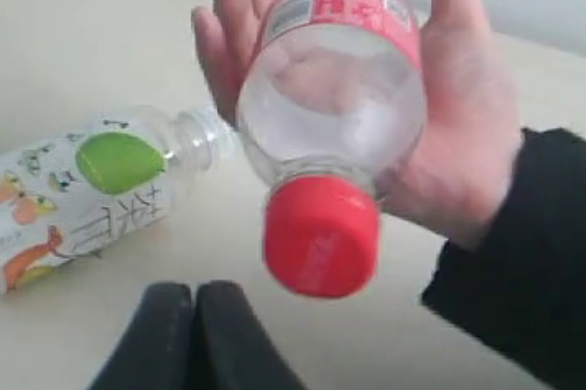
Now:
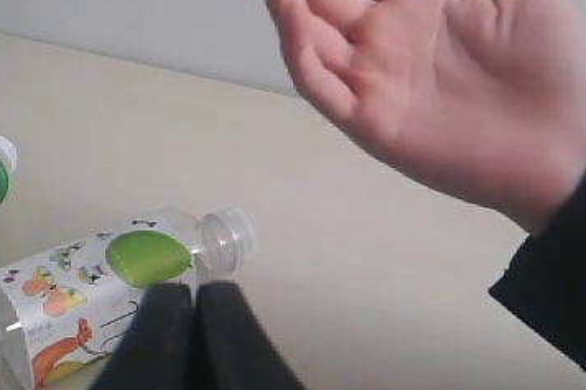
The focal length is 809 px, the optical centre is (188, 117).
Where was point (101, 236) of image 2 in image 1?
[71, 137]
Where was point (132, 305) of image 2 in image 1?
[104, 213]
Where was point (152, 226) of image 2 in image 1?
[124, 127]
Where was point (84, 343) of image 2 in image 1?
[55, 248]
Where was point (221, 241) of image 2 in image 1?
[195, 141]
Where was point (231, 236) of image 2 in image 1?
[205, 135]
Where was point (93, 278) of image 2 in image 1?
[63, 185]
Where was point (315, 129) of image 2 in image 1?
hidden
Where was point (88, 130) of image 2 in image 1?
out of view
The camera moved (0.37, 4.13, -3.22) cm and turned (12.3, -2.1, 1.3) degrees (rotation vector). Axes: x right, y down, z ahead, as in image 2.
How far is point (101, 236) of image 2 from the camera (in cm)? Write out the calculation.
In image 1: (71, 137)
Lens distortion: small
With the camera's turn undone = (71, 137) rotated by (-12.3, 2.1, -1.3) degrees = (101, 316)
Parallax in y = 316 - 236 = 80 px
Pixels from centre = 316 - 117 = 199 px
Depth = (focal length * move down - pixels from centre * move ahead) / parallax = (809 * 4.13 - 199 * (-3.22)) / 80 = (3341.17 - (-640.78)) / 80 = 3981.95 / 80 = 49.8 cm
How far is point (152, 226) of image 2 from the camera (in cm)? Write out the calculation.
In image 1: (124, 127)
Lens distortion: small
With the camera's turn undone = (124, 127) rotated by (-12.3, 2.1, -1.3) degrees = (155, 305)
Parallax in y = 305 - 226 = 79 px
Pixels from centre = 305 - 117 = 188 px
Depth = (focal length * move down - pixels from centre * move ahead) / parallax = (809 * 4.13 - 188 * (-3.22)) / 79 = (3341.17 - (-605.36)) / 79 = 3946.53 / 79 = 50.0 cm
